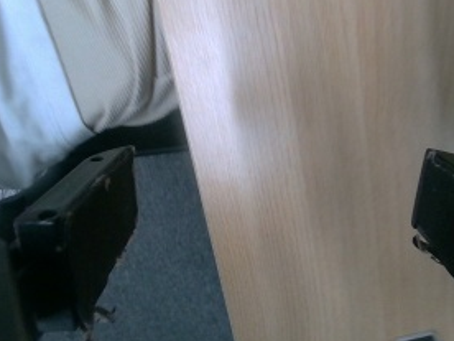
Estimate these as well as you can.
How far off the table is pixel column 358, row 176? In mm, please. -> 0
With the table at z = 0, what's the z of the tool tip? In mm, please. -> 52
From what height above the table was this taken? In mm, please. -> 157
